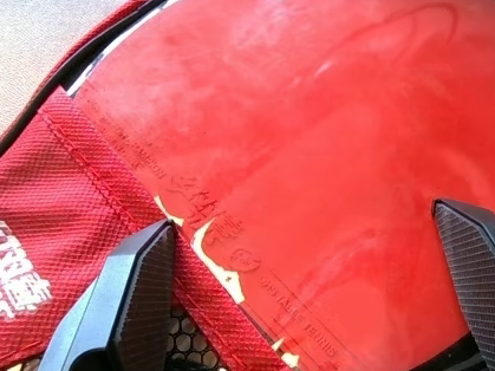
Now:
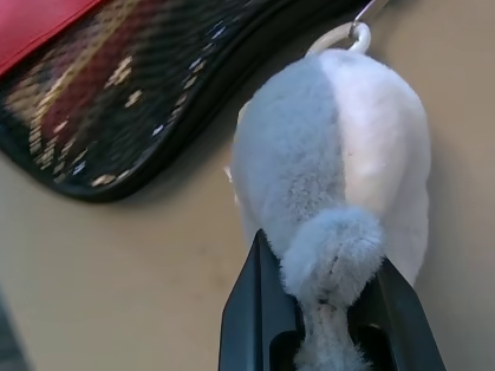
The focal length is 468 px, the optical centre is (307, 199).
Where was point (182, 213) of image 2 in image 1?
out of view
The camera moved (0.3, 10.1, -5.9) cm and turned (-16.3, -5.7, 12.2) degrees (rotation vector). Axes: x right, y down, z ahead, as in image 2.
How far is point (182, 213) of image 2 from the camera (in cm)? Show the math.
Match in image 1: out of view, so can't triangulate
Depth ≈ 19.9 cm
